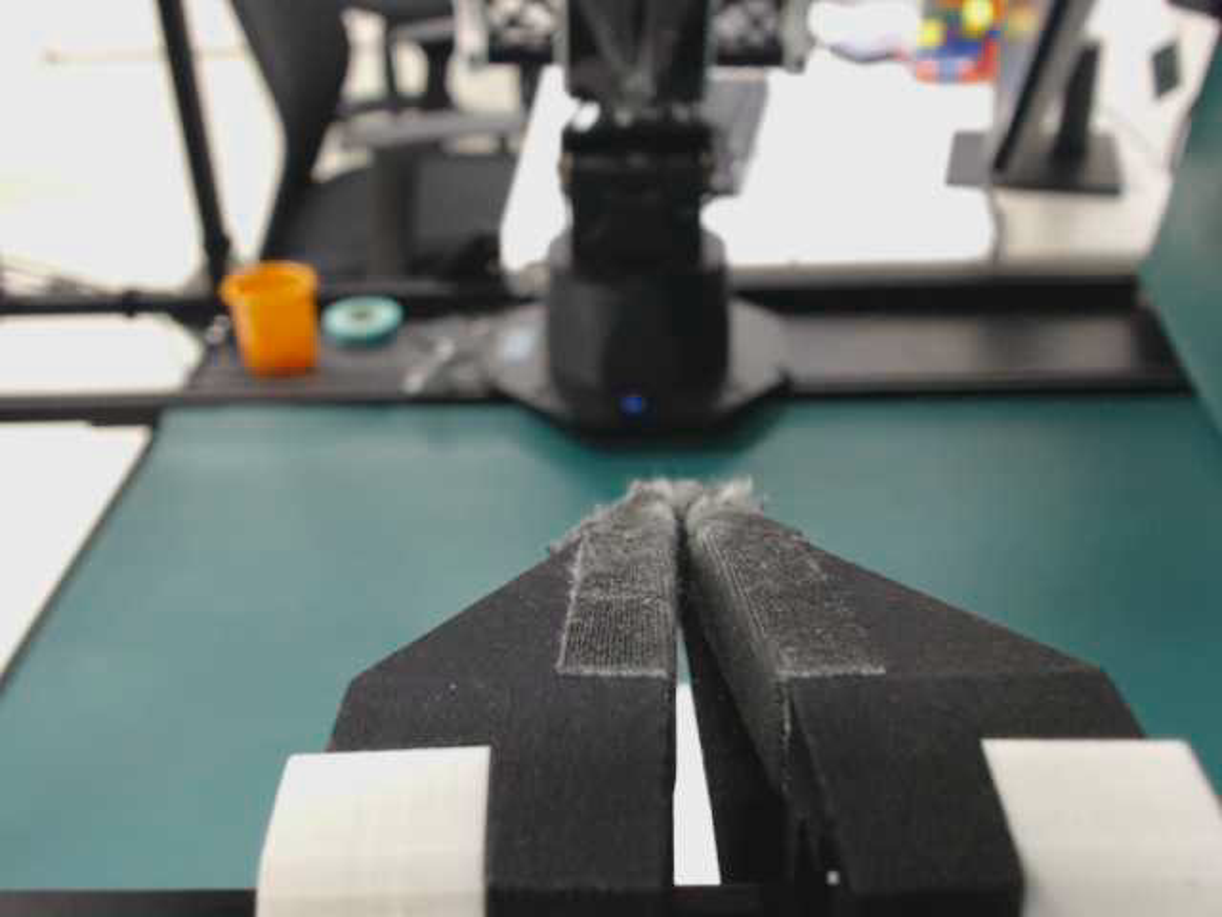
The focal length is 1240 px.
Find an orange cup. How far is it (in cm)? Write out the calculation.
Position in the image: (270, 297)
Edge pixels: (233, 319), (316, 319)
Size in pixels = 316 - 233 = 83 px
Actual size ≈ 5.1 cm
Depth = focal length × actual size / size in pixels = 1240 × 5.1 / 83 = 76.2 cm
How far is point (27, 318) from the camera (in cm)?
94.0
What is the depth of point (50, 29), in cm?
405.9
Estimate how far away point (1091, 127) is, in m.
1.010
